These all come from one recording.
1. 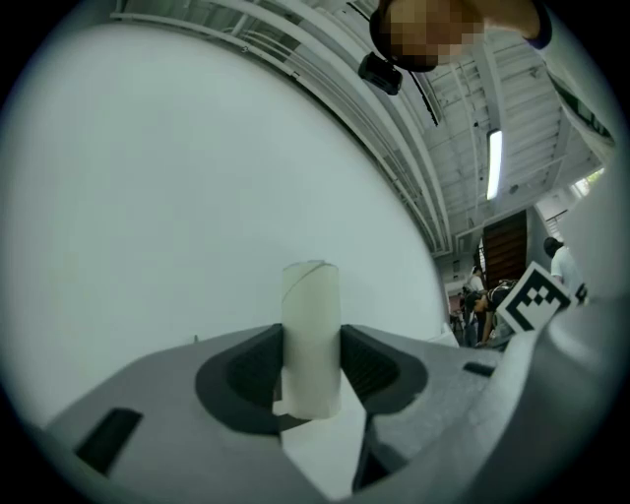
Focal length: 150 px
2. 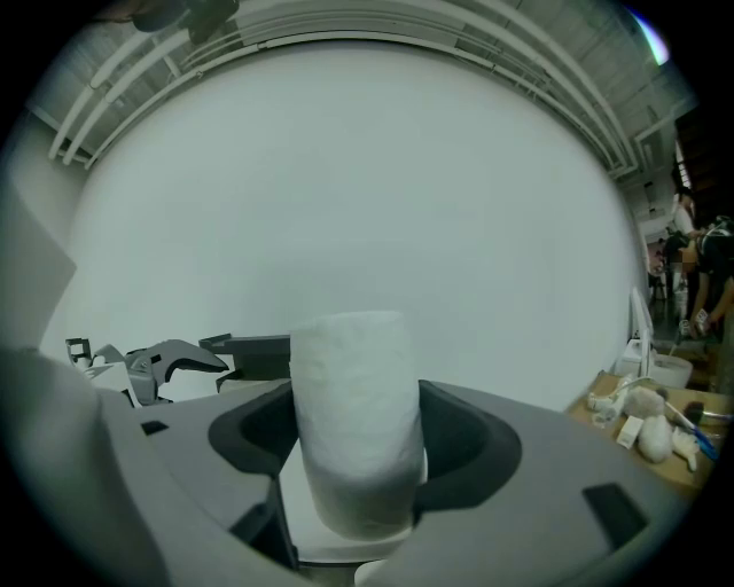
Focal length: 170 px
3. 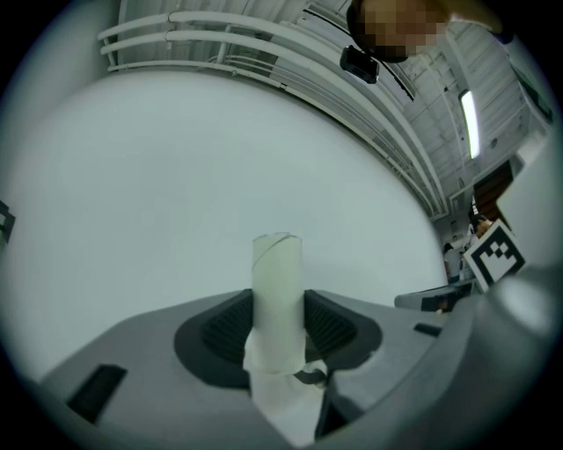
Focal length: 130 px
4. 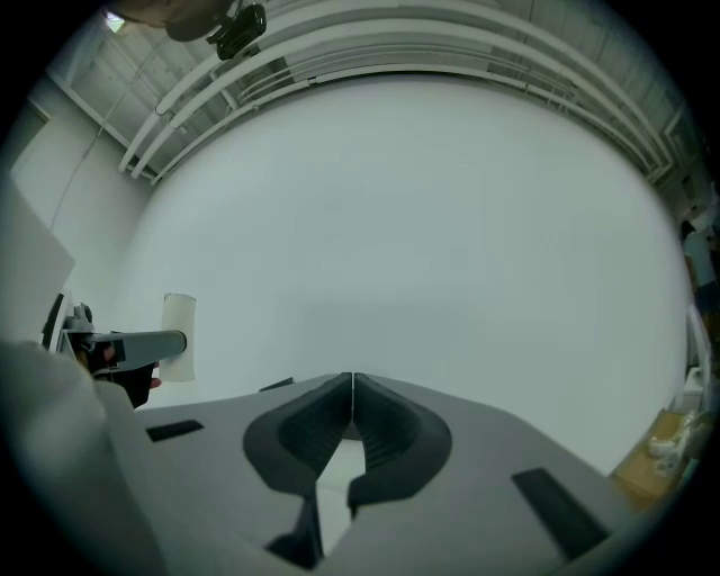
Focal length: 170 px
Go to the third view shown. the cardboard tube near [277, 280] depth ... 10.4 centimetres.
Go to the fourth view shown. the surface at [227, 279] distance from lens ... 33.1 centimetres.
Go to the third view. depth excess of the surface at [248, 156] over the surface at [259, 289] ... 25.6 centimetres.
